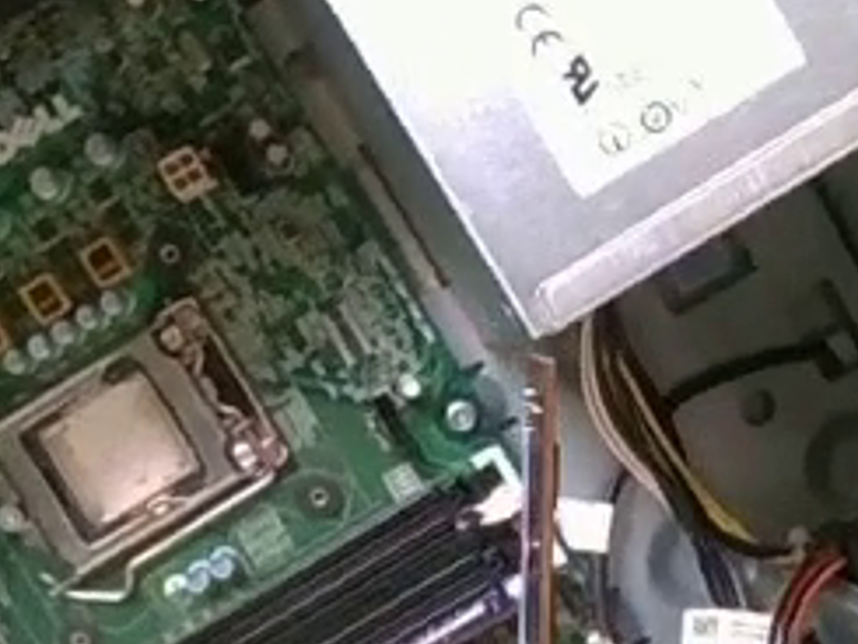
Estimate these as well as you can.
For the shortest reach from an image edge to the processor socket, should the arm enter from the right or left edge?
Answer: left
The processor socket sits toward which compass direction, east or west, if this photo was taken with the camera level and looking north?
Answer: west
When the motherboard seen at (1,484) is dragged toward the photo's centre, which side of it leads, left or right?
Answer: right
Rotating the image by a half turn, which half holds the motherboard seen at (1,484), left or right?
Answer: right
